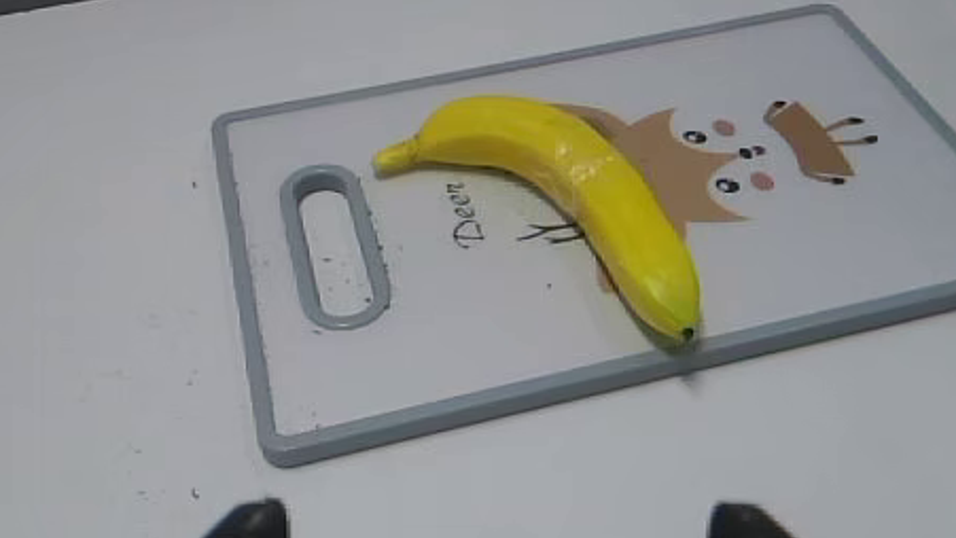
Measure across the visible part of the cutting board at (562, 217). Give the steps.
Real size ≈ 35.8 cm
Edge pixels: (237, 295), (947, 127)
Size in the image = √((947 − 237)² + (295 − 127)²) = 730 px
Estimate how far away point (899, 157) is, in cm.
51.4
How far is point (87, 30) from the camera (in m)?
0.616
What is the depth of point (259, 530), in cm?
10.8
